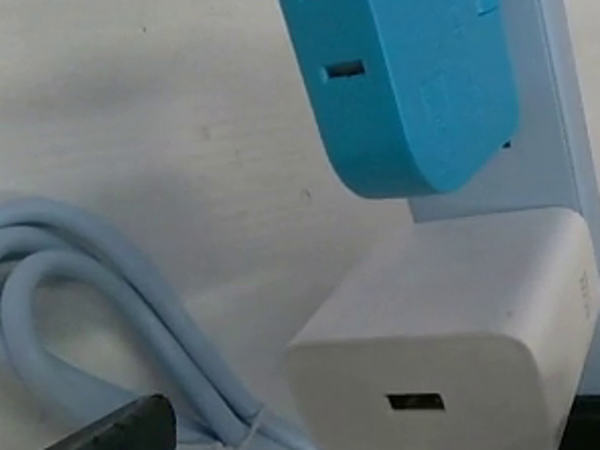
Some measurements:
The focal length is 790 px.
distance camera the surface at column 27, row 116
24.5 cm
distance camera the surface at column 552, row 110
16.4 cm
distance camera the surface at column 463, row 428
14.2 cm
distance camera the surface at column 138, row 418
13.7 cm
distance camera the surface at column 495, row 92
15.1 cm
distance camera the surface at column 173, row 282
25.8 cm
